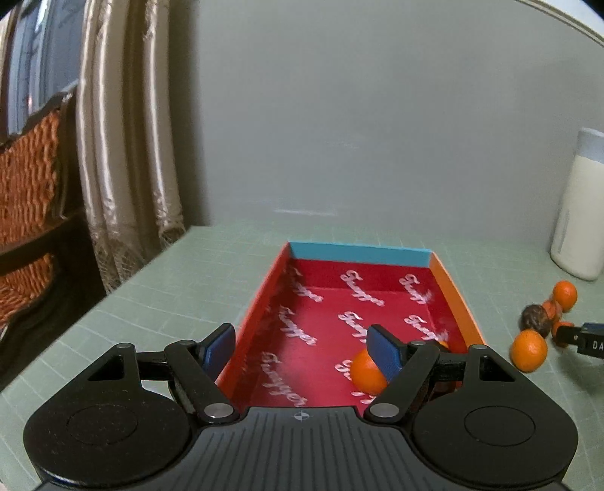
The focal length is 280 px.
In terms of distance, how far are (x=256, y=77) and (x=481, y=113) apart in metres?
0.418

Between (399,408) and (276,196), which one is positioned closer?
(399,408)

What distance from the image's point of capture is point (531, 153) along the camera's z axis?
14.50 inches

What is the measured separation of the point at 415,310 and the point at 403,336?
47mm

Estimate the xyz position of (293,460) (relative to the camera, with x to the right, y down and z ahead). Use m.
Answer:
(-0.002, 0.039, 0.045)

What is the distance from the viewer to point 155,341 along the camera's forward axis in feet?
0.792

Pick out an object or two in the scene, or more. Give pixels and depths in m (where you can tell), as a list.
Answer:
- red box [361,253]: 0.302 m
- woven chair [26,181]

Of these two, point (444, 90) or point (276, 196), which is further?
point (276, 196)

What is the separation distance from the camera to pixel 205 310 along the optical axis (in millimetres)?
290

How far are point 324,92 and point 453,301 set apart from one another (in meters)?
0.402

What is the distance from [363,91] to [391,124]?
0.076m

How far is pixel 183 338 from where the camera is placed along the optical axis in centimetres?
24.9

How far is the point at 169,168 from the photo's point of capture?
490 millimetres

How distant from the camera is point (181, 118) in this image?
506 millimetres

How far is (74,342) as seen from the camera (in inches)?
8.68

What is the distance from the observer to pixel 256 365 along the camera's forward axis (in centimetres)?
20.5

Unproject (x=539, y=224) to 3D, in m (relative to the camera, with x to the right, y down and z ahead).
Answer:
(0.481, -0.073, 0.416)

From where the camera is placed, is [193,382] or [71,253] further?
[71,253]
